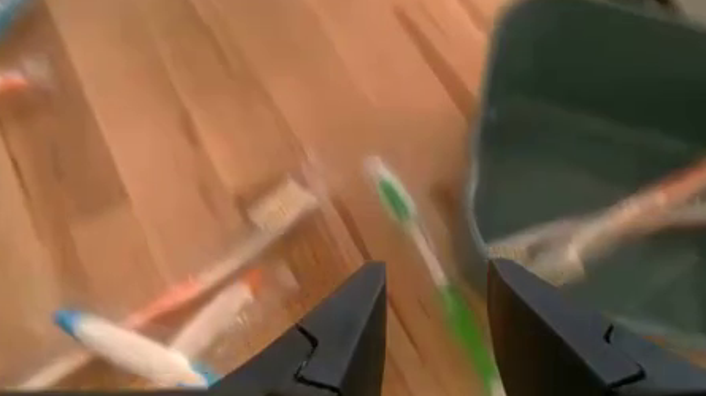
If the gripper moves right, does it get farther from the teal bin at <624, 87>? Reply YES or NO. NO
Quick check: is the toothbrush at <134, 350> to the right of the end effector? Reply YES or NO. NO
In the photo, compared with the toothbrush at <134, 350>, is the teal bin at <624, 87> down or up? up
